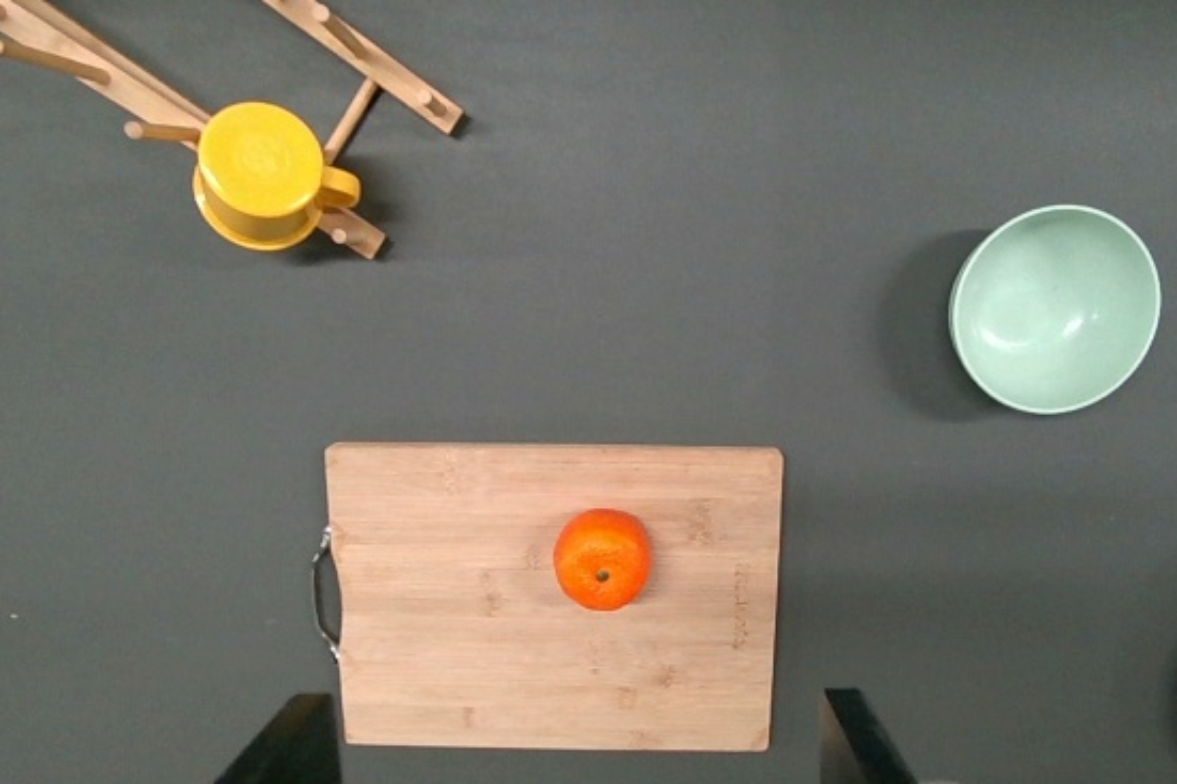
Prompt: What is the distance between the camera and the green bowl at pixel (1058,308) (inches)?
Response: 22.6

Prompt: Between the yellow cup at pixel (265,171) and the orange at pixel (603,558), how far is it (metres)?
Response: 0.311

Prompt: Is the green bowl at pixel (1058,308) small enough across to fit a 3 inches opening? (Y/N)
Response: N

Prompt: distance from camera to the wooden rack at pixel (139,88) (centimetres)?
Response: 51.0

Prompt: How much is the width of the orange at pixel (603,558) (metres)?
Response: 0.066

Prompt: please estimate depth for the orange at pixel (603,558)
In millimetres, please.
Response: 551

